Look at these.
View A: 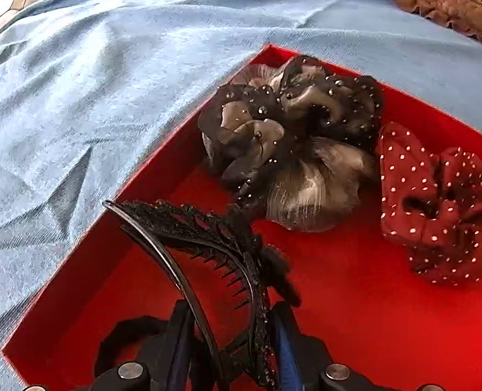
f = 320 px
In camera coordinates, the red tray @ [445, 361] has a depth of 11.7 cm.
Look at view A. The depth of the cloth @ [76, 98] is 24.0 cm.
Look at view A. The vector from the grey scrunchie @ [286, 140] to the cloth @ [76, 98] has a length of 19.4 cm.
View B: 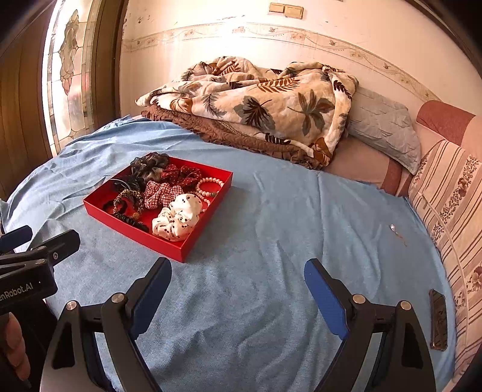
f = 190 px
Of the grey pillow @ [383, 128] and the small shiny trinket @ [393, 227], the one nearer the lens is the small shiny trinket.
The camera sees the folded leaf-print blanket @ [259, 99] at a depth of 52.2 cm.
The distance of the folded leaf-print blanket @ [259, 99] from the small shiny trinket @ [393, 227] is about 56.1 cm.
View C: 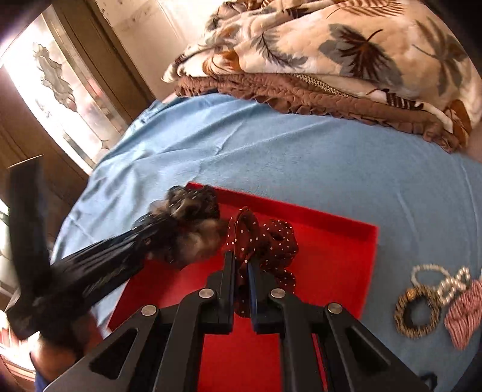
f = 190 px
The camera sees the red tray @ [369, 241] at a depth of 14.7 cm.
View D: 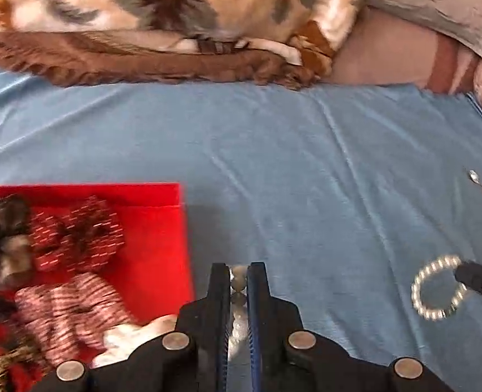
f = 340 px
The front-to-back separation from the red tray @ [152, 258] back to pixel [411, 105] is 28.1 cm.
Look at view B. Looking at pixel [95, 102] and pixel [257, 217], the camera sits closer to pixel [257, 217].
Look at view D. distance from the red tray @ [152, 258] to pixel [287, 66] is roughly 39.4 cm
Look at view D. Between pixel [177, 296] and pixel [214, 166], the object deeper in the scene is pixel [214, 166].
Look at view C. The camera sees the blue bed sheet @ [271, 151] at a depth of 27.8 cm.
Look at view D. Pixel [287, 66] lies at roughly 54.4 cm from the camera.
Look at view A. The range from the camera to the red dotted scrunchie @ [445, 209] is 12.1 cm.
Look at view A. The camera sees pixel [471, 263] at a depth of 11.8 cm.
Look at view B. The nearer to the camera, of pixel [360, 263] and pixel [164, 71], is pixel [360, 263].
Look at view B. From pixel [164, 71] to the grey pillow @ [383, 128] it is 116.7 cm.
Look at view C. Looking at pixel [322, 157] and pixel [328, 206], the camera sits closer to pixel [328, 206].
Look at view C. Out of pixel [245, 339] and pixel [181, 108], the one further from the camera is pixel [181, 108].
